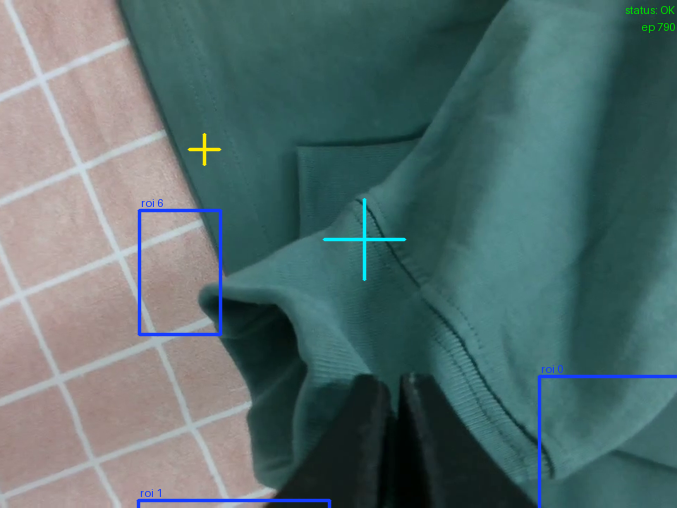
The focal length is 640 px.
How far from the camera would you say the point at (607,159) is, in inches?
7.7 inches
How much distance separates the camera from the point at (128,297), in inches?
10.8 inches
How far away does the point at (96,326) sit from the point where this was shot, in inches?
11.0 inches
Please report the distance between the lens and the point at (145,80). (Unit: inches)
10.5 inches
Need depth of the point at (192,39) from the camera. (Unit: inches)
10.2 inches
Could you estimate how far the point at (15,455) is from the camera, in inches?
11.4 inches
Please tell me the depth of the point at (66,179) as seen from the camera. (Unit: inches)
10.8 inches
